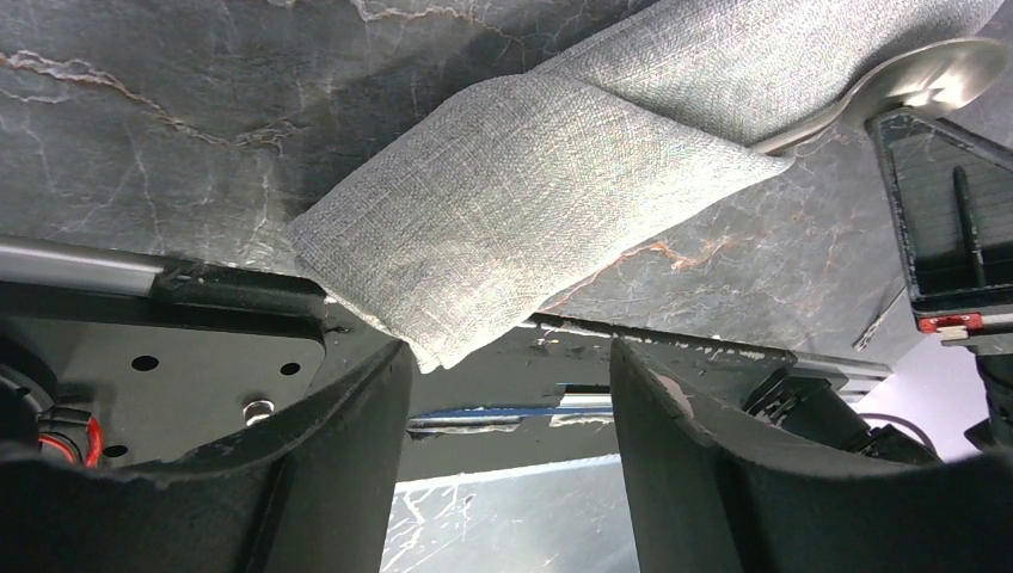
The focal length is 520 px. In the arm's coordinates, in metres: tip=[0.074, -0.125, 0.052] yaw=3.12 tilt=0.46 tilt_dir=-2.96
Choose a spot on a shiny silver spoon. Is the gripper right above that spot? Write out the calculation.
Shiny silver spoon: pixel (929, 80)
Spot straight below the gripper: (476, 300)
Error right in the image: about 0.179 m
Error up in the image: about 0.039 m
Image right, in the arm's axes = (cos(yaw), sin(yaw)) = (cos(3.12), sin(3.12)) = (-1.000, 0.022)
Image up, in the arm's axes = (-sin(yaw), cos(yaw)) = (-0.022, -1.000)
Move = error right * image right + error up * image up = 0.179 * (-1.000, 0.022) + 0.039 * (-0.022, -1.000) = (-0.180, -0.035) m
Target = tip + move = (0.074, -0.125) + (-0.180, -0.035) = (-0.106, -0.160) m
Distance to move = sqrt((-0.180)^2 + (-0.035)^2) = 0.183 m
Lined up (within 0.02 m)? 0.183 >= 0.02, so no
